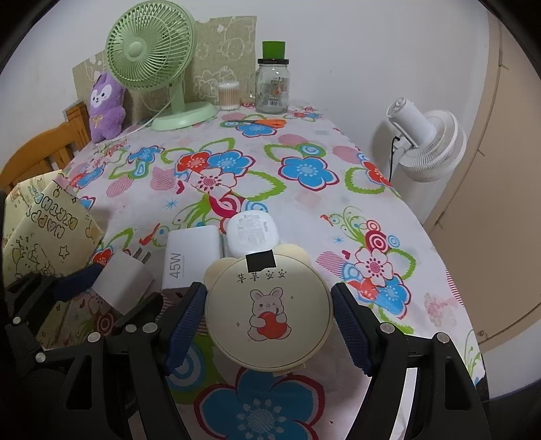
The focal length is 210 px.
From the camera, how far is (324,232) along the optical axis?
199 mm

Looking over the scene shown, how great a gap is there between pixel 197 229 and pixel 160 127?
0.383 m

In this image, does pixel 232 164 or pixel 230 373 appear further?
pixel 232 164

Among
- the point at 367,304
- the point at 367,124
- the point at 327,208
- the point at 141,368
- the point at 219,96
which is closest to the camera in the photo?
the point at 141,368

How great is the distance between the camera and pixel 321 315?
0.105 meters

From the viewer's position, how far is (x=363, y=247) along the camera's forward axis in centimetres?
18.7

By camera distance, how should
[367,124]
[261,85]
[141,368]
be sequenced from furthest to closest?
[367,124], [261,85], [141,368]

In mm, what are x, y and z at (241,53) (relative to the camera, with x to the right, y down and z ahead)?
(-76, -488, 412)

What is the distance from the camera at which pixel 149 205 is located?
222 mm

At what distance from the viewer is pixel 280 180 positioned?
0.254m

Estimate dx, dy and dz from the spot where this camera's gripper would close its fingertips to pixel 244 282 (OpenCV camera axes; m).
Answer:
(-0.016, -0.006, -0.008)

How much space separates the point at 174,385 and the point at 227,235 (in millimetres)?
127

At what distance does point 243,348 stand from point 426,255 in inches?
8.14

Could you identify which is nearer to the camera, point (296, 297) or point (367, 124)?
point (296, 297)

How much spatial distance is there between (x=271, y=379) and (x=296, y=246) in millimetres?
93

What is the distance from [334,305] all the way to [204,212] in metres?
0.163

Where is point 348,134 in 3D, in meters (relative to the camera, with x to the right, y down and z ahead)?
(0.283, -0.345, 0.643)

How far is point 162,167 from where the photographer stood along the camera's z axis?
10.86 inches

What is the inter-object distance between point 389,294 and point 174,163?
12.66 inches

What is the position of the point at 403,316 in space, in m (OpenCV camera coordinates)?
(0.113, 0.071, 0.138)

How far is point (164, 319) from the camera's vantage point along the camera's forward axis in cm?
7.7

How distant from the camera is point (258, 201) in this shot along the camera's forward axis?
0.225 meters

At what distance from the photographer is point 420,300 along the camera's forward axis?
0.147 metres

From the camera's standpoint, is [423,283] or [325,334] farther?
[423,283]

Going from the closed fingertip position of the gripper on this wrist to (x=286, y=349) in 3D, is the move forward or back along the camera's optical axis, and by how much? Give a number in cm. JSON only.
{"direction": "back", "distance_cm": 3.4}

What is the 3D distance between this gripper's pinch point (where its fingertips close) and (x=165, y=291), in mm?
76

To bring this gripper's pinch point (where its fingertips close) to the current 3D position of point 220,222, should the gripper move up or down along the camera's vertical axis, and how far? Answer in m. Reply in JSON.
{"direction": "up", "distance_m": 0.045}
